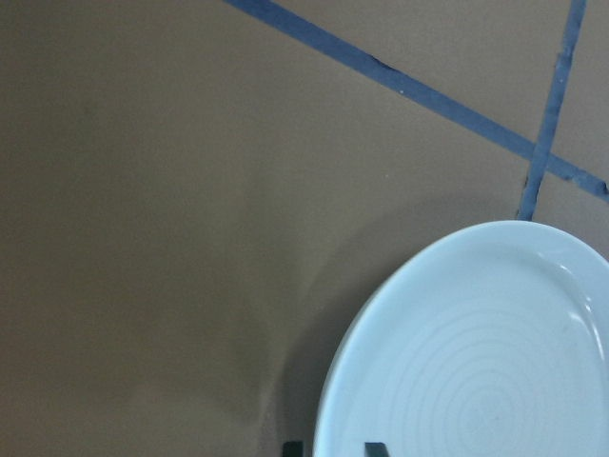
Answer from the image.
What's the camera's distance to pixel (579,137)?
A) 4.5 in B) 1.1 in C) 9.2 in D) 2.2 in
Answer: C
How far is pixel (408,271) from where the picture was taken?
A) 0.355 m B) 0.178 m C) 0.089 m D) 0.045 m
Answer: B
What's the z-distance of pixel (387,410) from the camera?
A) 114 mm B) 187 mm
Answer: B
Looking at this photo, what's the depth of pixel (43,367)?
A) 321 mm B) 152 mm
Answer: B
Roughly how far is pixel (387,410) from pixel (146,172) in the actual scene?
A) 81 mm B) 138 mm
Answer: B
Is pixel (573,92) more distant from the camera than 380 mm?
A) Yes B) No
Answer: B
